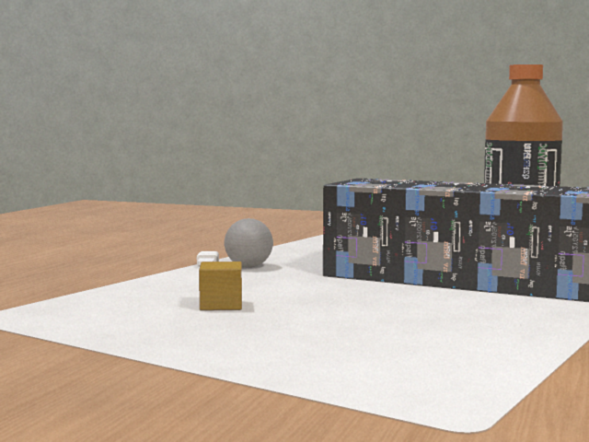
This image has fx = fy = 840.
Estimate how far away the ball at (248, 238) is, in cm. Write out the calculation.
Actual span ≈ 3.8 cm
Opposite edges: (248, 218), (248, 266)
Span in the image = 266 − 218 = 48 px
Distance = focal length × actual span / span in the image = 840 × 3.8 / 48 = 66.5 cm
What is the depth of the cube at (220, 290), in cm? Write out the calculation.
Actual span ≈ 3.1 cm
Opposite edges: (220, 261), (220, 309)
Span in the image = 309 − 261 = 48 px
Distance = focal length × actual span / span in the image = 840 × 3.1 / 48 = 54.2 cm
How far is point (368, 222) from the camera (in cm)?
62.4
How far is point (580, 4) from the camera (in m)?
3.955
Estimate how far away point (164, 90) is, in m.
4.079
